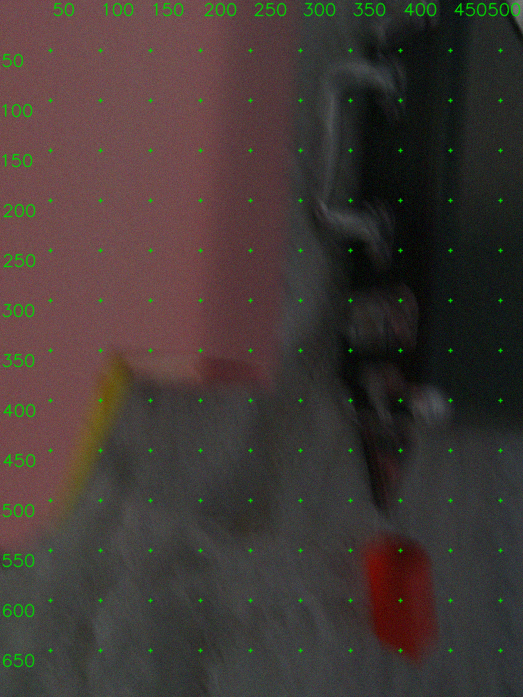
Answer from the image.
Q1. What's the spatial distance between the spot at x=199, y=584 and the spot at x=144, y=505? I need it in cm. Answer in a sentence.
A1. A string stretched from the spot at x=199, y=584 to the spot at x=144, y=505 would measure 4.9 centimetres.

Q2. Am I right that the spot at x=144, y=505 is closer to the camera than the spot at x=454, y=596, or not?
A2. yes

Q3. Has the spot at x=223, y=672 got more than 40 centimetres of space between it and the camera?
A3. no

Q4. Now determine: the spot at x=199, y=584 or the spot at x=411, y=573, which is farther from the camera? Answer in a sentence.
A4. Checking the spot at x=199, y=584 against the spot at x=411, y=573, the farther from the camera turns out to be the spot at x=411, y=573.

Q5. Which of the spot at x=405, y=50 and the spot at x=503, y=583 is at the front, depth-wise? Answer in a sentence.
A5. Weighing the spot at x=405, y=50 against the spot at x=503, y=583 for camera distance, the nearer is the spot at x=405, y=50.

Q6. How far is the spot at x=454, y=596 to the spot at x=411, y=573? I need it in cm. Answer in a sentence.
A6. As the crow flies, the spot at x=454, y=596 to the spot at x=411, y=573 is 15.3 centimetres.

